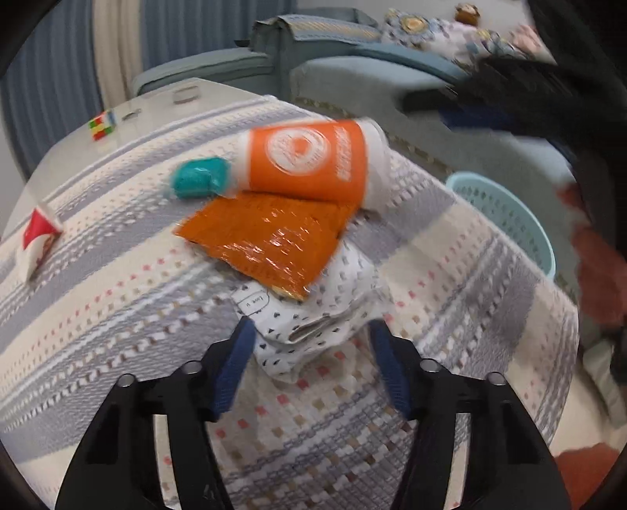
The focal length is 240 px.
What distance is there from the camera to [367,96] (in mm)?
732

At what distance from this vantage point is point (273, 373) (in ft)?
0.369

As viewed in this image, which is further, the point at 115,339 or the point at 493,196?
the point at 493,196

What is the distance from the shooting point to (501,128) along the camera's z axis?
0.389ft

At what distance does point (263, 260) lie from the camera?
0.453 feet

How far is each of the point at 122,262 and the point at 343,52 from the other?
53.56 inches

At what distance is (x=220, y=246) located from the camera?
14.1 cm

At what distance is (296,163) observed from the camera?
0.165 m

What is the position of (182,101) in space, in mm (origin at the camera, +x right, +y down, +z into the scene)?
(-320, -382, 429)

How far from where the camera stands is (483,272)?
165 mm

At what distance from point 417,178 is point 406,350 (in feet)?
0.688

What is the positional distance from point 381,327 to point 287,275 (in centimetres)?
5.9

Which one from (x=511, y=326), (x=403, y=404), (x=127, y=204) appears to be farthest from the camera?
(x=127, y=204)

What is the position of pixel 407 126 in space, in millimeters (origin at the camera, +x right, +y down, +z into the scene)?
(321, -455, 691)

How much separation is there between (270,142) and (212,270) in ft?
0.329

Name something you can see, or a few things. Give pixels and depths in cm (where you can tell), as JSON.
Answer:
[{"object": "orange paper cup", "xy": [314, 161], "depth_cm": 16.5}, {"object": "folded white patterned paper", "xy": [314, 314], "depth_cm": 12.7}, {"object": "light blue mesh basket", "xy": [506, 220]}, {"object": "shiny orange wrapper", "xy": [270, 239], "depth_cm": 14.6}, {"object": "striped tablecloth", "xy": [118, 298], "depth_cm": 12.9}]

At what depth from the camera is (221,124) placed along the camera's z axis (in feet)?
1.009

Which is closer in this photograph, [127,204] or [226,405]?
[226,405]
